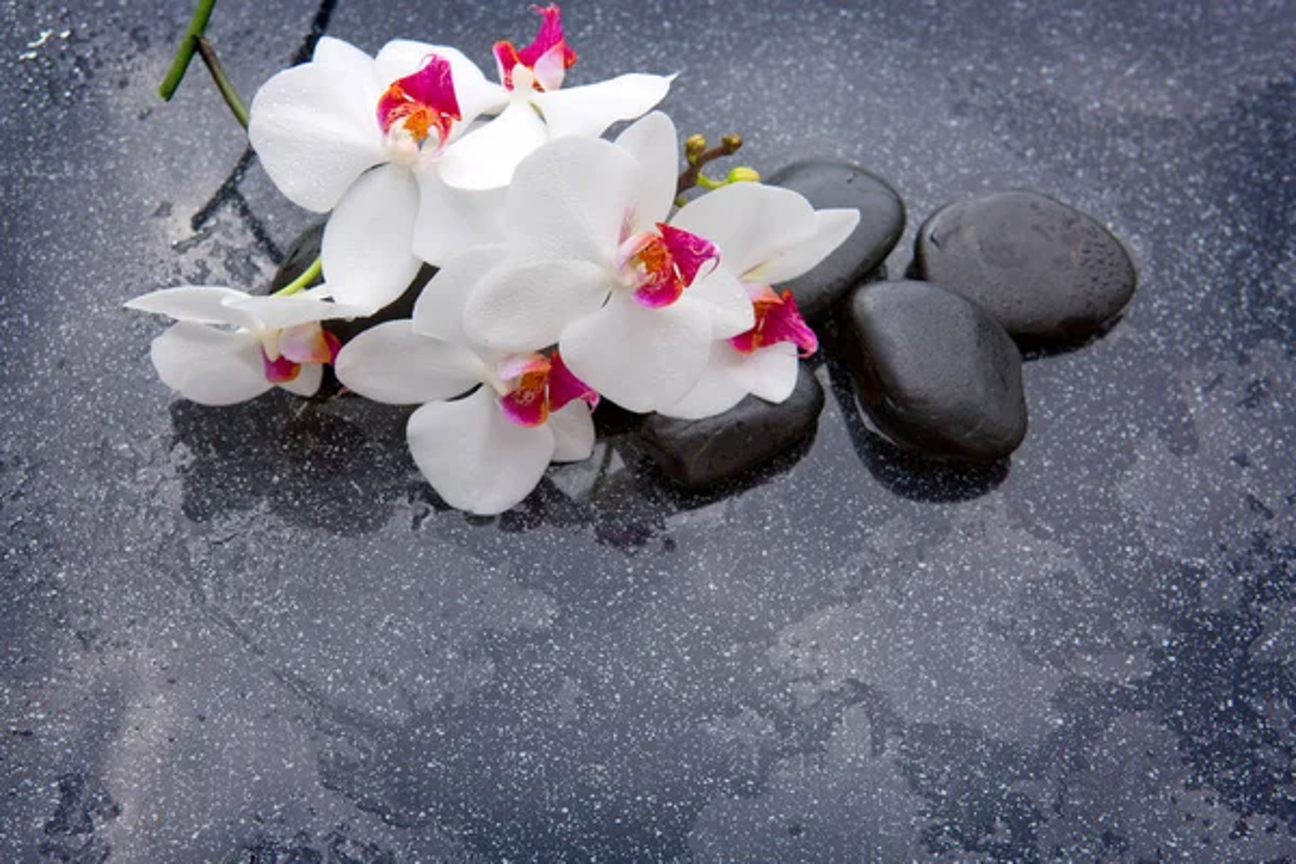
What's the orchid petal @ (318, 128)'s width, in centimeters? 4.9
will need to grip the white orchid flower @ (603, 273), how wide is it
[centimeters] 7.6
Please estimate how far the wet black stone @ (1029, 266) lies from the pink center of orchid @ (664, 264). [centimeters] 18.1
how long is the pile of black stones
[centimeters] 28.0
Not the length, the width: how wide is the pink center of orchid @ (664, 264), in centimeters? 2.9
What's your best estimate of how long the wet black stone @ (1029, 266) is, in centimeters? 8.0
How far away does the white orchid flower @ (603, 273) sit from the point where this was shot, in centimeters? 63.1
What's the depth to the pink center of orchid @ (664, 264), in centimeters? 62.2
